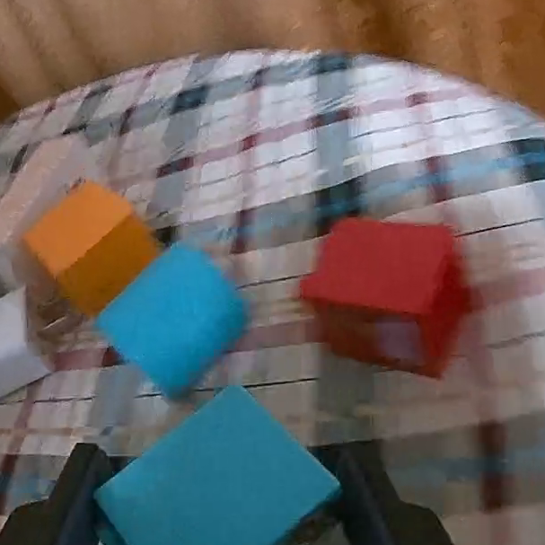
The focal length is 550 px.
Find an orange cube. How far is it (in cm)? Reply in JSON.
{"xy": [91, 244], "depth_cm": 19.2}
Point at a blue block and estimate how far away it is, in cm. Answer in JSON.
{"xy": [225, 491], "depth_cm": 9.7}
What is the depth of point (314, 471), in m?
0.098
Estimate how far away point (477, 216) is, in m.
0.172
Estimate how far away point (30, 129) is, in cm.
35.6
